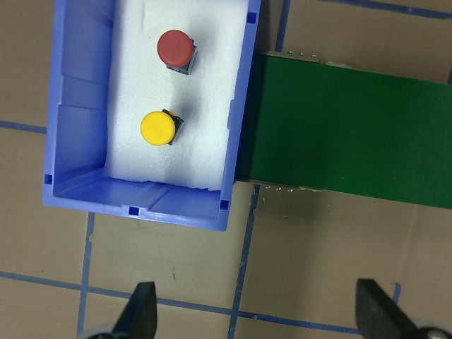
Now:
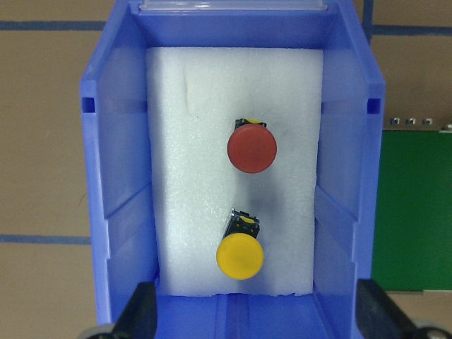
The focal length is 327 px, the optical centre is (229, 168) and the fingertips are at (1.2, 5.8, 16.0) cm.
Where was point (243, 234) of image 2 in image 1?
[163, 112]
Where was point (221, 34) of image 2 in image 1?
out of view
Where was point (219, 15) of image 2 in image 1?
out of view
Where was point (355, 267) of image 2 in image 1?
[228, 133]
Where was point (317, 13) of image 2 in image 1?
out of view
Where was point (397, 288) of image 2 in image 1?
[280, 181]
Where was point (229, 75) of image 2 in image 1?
[177, 7]
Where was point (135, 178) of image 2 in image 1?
[95, 72]
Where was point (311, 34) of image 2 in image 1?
out of view
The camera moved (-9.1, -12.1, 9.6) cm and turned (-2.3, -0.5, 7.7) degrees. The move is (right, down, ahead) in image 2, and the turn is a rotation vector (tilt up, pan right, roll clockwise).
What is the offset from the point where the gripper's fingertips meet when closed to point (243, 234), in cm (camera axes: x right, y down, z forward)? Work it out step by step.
Same point in image 1: (163, 112)
Lens distortion: small
With the camera's turn undone = (163, 112) rotated by (2.3, 0.5, -7.7) degrees = (158, 108)
Parallax in y = 108 − 234 = -126 px
Pixels from centre = 108 − 168 = -60 px
Depth = (focal length × move down − pixels from centre × move ahead) / parallax = (327 × (-12.1) − (-60) × 9.6) / (-126) = (-3956.7 − (-576)) / (-126) = -3380.7 / (-126) = 26.8 cm
Right of the camera = (x − centre x) × depth / focal length = (243 − 229) × 26.8 / 327 = 1.1 cm
Down from the camera = (y − centre y) × depth / focal length = (234 − 168) × 26.8 / 327 = 5.4 cm
Offset = (right, down, depth) − fingertips = (1.1, 5.4, 26.8) − (1.2, 5.8, 16.0) = (-0.1, -0.4, 10.8) cm
Is that point where the fingertips would close? no
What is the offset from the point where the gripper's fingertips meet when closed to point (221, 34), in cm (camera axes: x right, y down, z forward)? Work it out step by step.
Same point in image 1: out of view, so can't triangulate
Depth by eye ≈ 29.5 cm
Right of the camera = (x − centre x) × depth / focal length = (221 − 229) × 29.5 / 327 = -0.7 cm
Down from the camera = (y − centre y) × depth / focal length = (34 − 168) × 29.5 / 327 = -12.1 cm
Offset = (right, down, depth) − fingertips = (-0.7, -12.1, 29.5) − (1.2, 5.8, 16.0) = (-1.9, -17.9, 13.5) cm
Is that point where the fingertips would close? no
